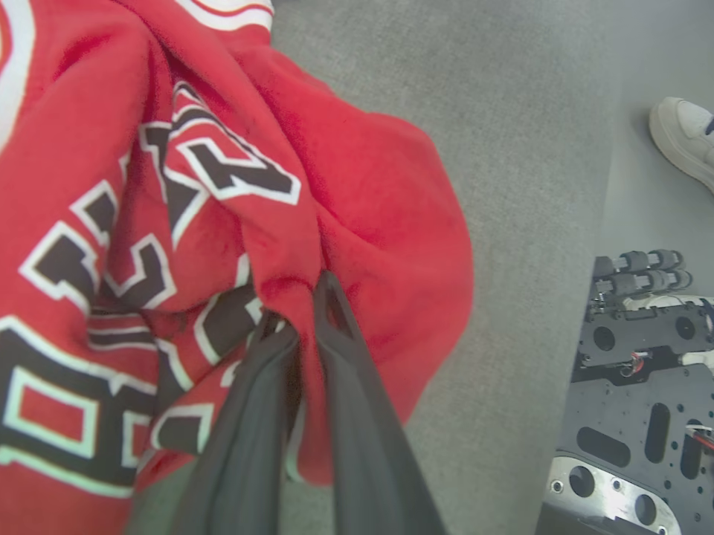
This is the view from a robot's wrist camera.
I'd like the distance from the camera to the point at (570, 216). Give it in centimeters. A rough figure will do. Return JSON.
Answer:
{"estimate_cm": 19}
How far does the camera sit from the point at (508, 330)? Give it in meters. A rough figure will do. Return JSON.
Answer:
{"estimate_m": 0.16}
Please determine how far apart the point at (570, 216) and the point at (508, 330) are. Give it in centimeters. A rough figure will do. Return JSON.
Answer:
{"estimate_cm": 7}
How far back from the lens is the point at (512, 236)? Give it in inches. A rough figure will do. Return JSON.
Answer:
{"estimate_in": 7}
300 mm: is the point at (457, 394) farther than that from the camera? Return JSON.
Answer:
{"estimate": false}
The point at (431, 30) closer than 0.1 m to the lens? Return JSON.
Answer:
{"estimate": false}
